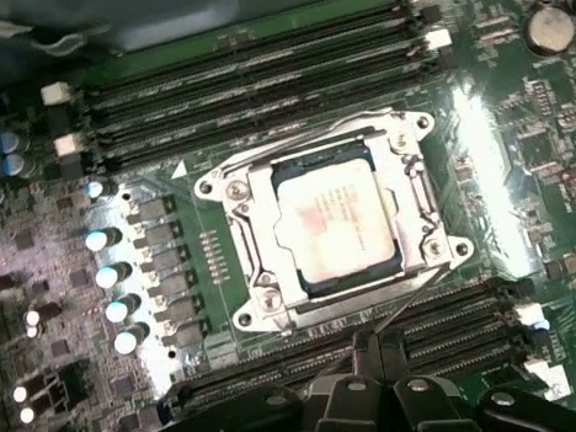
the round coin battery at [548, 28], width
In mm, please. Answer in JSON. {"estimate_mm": 22}
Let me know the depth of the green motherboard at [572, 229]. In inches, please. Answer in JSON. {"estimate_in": 8.3}
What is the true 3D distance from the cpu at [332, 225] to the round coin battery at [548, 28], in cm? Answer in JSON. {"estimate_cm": 12.5}
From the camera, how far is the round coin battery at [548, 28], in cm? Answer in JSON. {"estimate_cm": 21.0}
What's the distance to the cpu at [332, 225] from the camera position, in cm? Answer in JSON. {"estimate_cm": 19.5}
